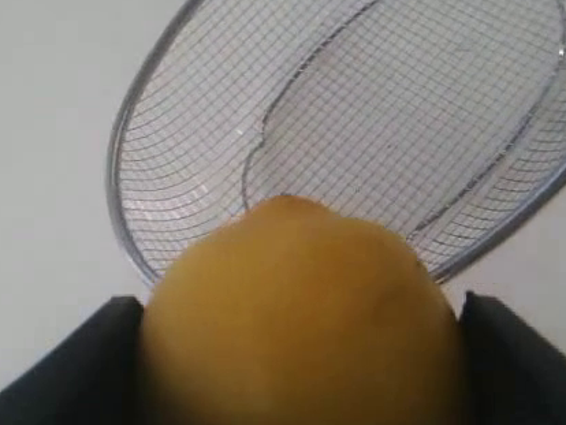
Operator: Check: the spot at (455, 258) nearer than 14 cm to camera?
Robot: nope
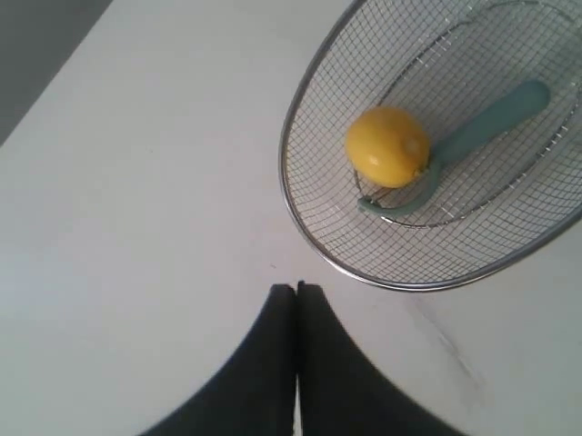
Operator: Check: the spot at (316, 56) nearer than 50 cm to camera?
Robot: yep
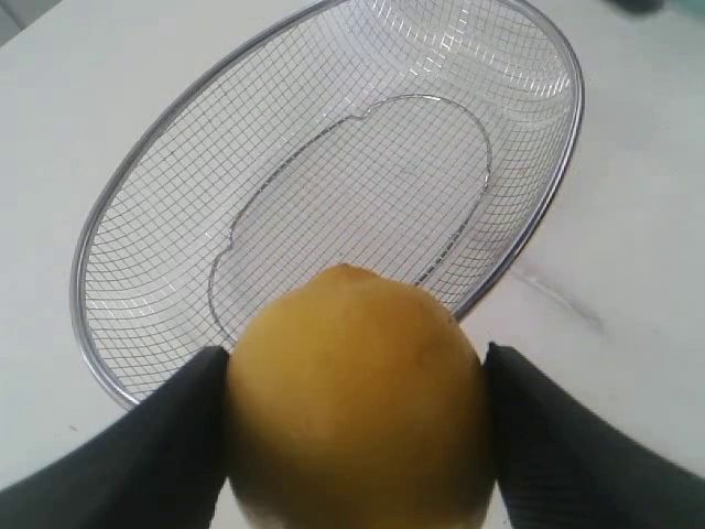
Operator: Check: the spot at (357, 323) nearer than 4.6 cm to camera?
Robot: nope
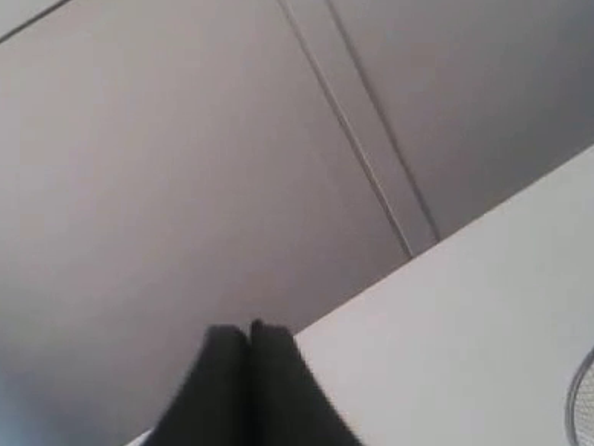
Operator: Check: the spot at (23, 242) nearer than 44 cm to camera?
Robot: nope
